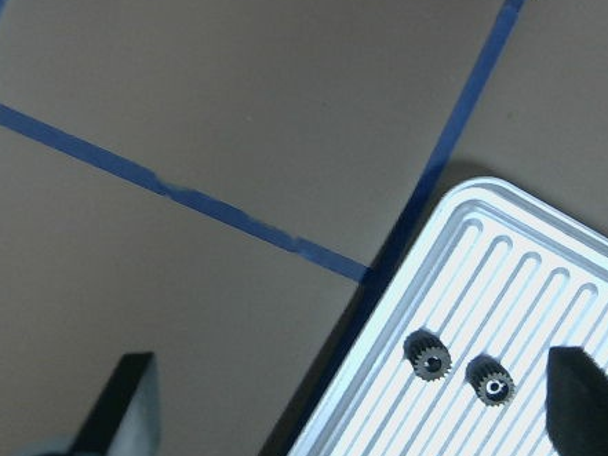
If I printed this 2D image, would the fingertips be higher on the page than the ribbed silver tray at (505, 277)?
No.
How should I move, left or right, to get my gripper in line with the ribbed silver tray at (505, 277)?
Right!
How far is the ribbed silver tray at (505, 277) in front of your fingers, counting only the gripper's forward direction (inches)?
Close to 7.6 inches.
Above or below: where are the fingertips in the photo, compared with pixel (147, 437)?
The fingertips appear above pixel (147, 437) in the photo.
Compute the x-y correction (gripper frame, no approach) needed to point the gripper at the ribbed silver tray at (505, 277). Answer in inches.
It's 4.0 inches to the right and 1.7 inches down in the gripper's frame.
